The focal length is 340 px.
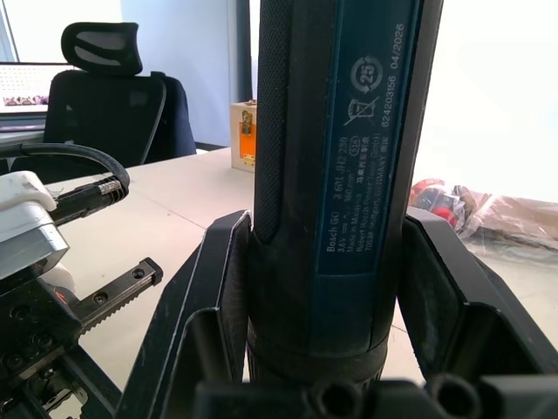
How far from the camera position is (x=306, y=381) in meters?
0.08

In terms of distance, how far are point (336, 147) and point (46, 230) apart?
0.08m

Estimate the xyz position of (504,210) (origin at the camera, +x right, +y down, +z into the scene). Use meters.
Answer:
(0.309, 0.003, 0.467)

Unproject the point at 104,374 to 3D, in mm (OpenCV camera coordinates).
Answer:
(-67, 63, 129)

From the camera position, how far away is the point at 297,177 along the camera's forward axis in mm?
68

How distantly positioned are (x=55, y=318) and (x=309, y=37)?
0.12 metres

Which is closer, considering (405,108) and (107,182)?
(405,108)

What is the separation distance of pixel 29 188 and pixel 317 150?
0.293 ft

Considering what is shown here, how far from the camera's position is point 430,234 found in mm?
72

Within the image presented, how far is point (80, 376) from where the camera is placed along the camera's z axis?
4.90 inches

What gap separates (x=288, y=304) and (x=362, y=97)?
0.05 metres

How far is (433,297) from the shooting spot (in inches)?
2.60

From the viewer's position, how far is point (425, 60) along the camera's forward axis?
0.207 feet

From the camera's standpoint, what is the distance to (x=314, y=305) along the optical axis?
75mm

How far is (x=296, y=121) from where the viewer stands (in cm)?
6.5

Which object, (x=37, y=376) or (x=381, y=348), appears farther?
(x=37, y=376)

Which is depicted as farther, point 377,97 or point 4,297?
point 4,297

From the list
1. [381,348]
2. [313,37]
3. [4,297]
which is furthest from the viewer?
[4,297]

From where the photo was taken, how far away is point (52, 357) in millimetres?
122

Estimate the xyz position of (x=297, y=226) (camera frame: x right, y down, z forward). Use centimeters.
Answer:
(0.4, 0.4, 7.0)

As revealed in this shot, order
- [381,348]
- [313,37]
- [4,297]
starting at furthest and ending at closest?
[4,297]
[381,348]
[313,37]

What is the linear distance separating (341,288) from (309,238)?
1.4 centimetres

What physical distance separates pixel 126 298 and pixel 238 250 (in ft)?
0.31
